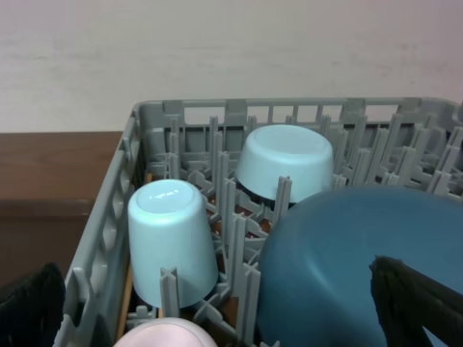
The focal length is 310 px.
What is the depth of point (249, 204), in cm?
37.4
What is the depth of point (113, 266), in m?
0.244
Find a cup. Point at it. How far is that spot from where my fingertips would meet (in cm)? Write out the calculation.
Where the fingertips would meet: at (210, 287), depth ≈ 9.5 cm
Cup: at (170, 236), depth ≈ 22.1 cm
Forward = object depth − fingertip depth = 22.1 − 9.5 = 12.6 cm
Right of the fingertips ≈ -2.9 cm
Down from the fingertips ≈ 1.1 cm
Total distance = √(forward² + right² + down²) = √(12.6² + (-2.9)² + 1.1²) = 13.0 cm
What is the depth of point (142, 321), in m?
0.247
